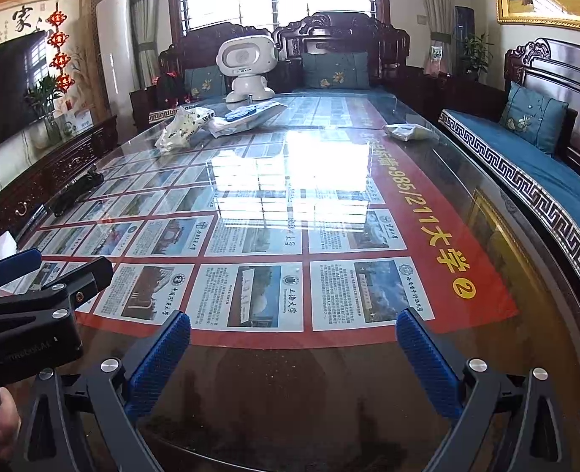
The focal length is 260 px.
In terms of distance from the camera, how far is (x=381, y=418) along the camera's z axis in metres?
0.124

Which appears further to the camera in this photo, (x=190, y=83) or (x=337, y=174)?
(x=190, y=83)

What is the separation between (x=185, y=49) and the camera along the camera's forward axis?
5.862 feet

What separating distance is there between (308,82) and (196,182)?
1.807m

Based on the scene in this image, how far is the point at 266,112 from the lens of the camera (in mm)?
594

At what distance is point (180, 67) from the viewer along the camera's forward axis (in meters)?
1.884

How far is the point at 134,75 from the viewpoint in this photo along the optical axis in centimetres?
180.2

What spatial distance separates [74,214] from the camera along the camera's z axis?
35.5 cm

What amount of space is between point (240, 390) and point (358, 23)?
233.8cm

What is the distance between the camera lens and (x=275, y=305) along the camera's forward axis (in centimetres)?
20.1

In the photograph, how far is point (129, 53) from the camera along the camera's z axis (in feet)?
5.369

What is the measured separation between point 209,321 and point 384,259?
0.165 metres

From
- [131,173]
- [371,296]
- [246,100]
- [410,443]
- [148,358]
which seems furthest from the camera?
[246,100]

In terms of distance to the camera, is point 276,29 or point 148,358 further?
point 276,29

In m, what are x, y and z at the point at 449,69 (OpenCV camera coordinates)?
(1.149, -1.209, 1.322)

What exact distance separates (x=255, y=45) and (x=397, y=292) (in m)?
1.059

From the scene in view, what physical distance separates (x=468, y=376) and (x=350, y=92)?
6.138 ft

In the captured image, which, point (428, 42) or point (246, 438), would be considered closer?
point (246, 438)

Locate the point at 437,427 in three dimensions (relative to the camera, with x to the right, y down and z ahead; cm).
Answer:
(9.3, 12.1, 11.0)

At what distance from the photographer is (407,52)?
5.120 feet

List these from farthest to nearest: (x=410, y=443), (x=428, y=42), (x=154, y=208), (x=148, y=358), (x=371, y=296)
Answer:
(x=428, y=42) → (x=154, y=208) → (x=371, y=296) → (x=410, y=443) → (x=148, y=358)

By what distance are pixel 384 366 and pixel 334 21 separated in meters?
2.317

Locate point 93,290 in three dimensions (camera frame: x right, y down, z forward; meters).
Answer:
(-0.105, 0.029, 0.107)
